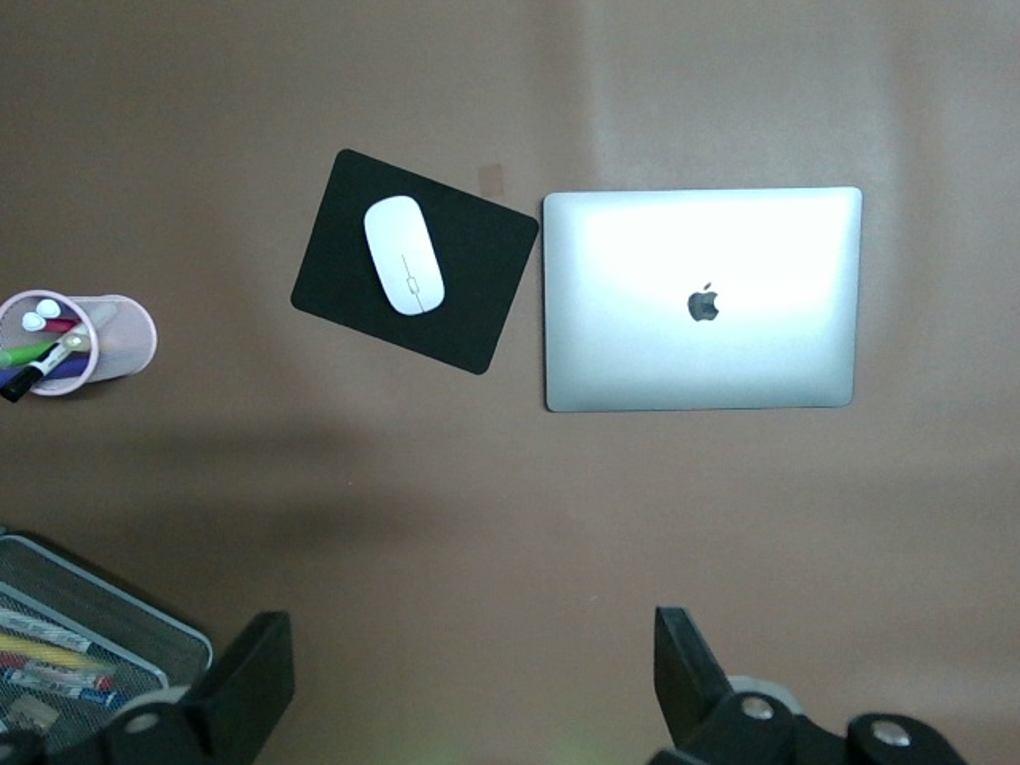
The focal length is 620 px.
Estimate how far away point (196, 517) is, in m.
0.644
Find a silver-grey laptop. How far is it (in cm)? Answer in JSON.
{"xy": [692, 298], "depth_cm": 59.7}
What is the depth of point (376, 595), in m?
0.652
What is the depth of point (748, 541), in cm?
63.7
